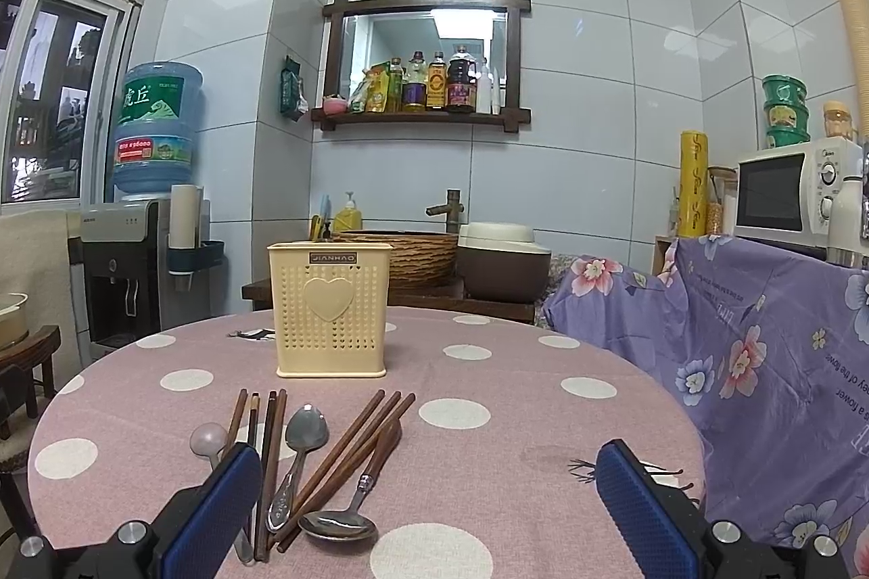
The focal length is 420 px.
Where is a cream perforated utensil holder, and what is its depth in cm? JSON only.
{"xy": [331, 290], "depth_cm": 45.7}
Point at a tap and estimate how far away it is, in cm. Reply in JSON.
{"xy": [451, 207], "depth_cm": 131.7}
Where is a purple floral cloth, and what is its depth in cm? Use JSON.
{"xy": [755, 333], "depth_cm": 65.4}
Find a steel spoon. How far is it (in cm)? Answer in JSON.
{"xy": [308, 431], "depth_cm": 33.2}
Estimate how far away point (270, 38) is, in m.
0.973
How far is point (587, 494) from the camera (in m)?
0.278
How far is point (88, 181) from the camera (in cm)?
91.6
